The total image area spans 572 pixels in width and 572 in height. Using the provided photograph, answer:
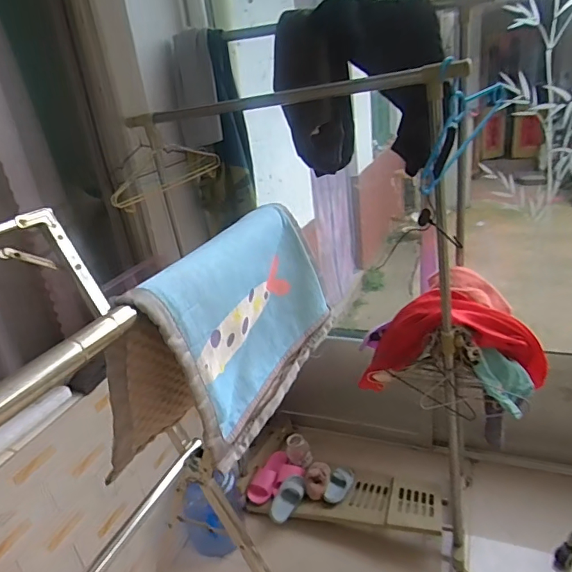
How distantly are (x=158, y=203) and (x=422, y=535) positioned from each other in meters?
1.49

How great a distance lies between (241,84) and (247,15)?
242 millimetres

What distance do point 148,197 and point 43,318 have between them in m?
0.53

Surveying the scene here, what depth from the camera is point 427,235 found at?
1.51 meters

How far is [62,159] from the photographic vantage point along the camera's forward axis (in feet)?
5.25

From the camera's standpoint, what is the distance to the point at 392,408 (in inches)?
81.48

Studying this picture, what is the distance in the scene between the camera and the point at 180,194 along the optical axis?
1.64 m

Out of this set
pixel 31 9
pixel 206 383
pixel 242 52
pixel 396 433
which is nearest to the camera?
pixel 206 383

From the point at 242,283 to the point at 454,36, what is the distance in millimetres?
1007

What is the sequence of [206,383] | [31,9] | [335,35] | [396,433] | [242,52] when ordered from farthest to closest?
1. [396,433]
2. [242,52]
3. [31,9]
4. [335,35]
5. [206,383]

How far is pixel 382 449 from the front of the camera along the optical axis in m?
2.13

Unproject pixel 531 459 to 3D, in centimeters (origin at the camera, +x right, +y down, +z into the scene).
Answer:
(108.7, 76.7, 200.7)

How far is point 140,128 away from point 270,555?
170.4 cm

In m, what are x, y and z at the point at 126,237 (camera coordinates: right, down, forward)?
(-0.595, -0.180, 1.724)

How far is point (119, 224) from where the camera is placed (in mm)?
1717

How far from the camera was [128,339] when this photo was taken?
1.591 ft

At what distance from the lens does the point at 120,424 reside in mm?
508

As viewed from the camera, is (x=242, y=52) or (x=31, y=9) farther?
(x=242, y=52)

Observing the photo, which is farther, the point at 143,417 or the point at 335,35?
the point at 335,35

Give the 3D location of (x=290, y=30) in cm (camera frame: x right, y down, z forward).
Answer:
(1.4, -74.1, 133.7)

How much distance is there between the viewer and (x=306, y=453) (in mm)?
1963

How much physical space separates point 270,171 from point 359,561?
5.313ft
